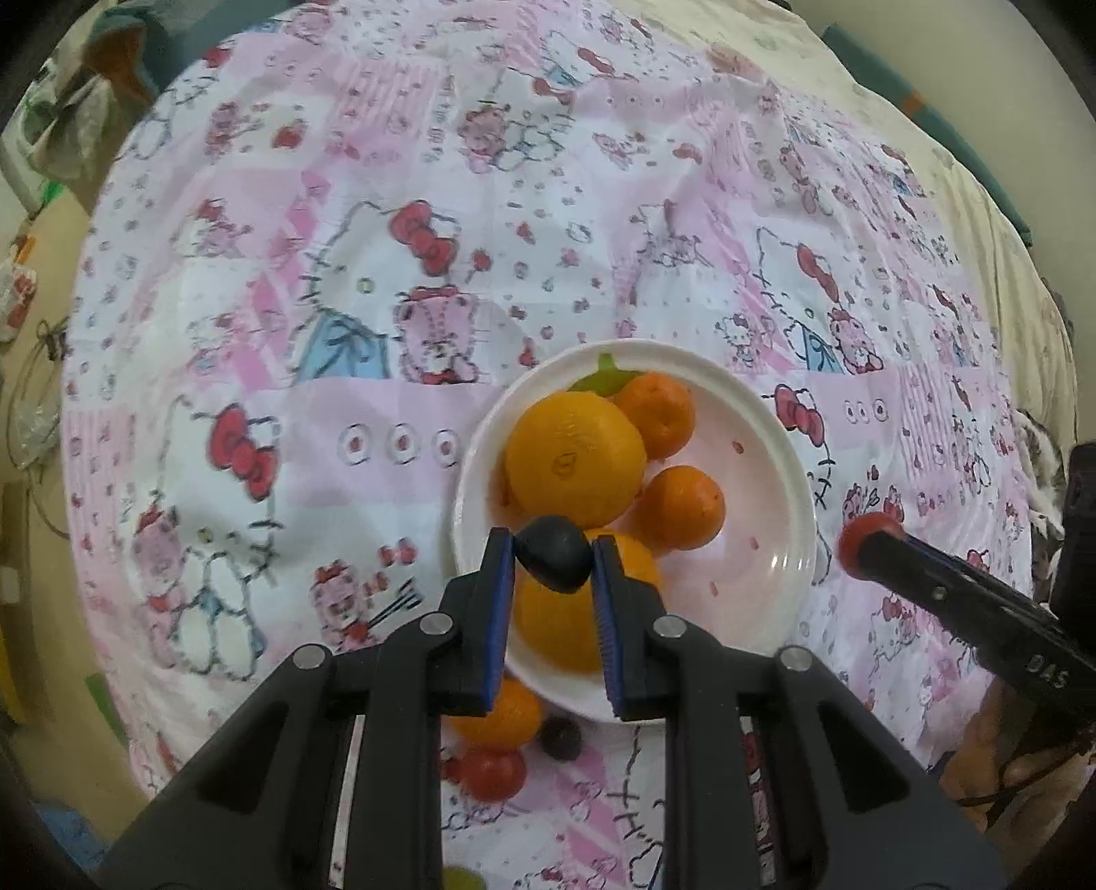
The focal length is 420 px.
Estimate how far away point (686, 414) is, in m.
0.210
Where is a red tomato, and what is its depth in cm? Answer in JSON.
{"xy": [493, 773], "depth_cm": 14.4}
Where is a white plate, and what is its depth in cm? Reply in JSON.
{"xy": [766, 439], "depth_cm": 22.9}
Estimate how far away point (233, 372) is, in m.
0.166
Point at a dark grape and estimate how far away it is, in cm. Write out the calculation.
Position in the image: (555, 552)
Endpoints: (528, 525), (585, 582)
Apparent size = sqrt((585 - 528)^2 + (582 - 525)^2) = 81 px
True size: about 2.2 cm
Distance = focal length * true size / apparent size = 420 * 2.2 / 81 = 11.4 cm
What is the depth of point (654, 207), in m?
0.256
